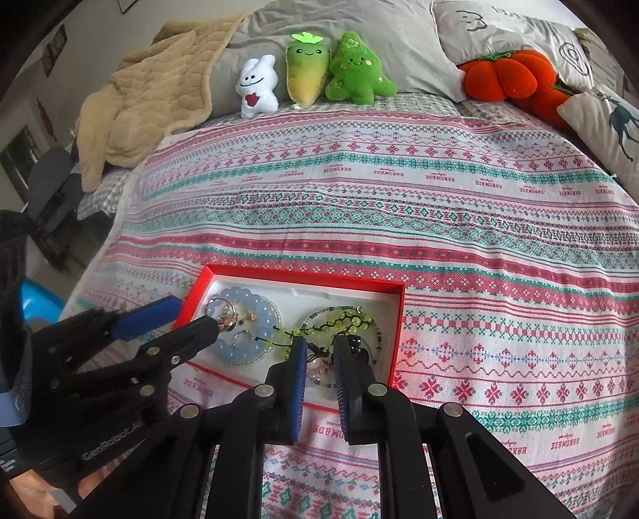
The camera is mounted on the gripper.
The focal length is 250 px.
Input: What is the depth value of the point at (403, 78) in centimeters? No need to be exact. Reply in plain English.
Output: Close to 45 cm.
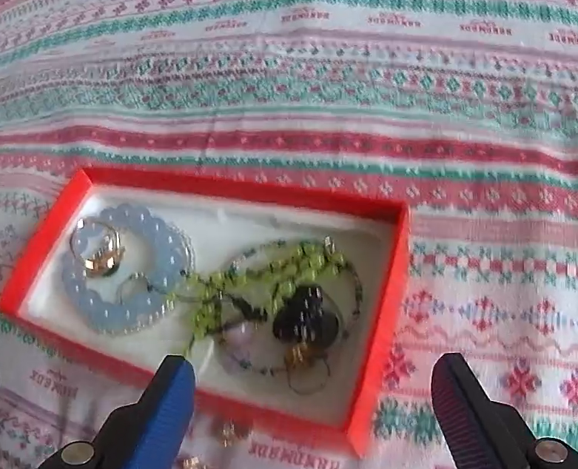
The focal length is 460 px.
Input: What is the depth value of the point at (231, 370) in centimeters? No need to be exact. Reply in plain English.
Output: Close to 17 cm.
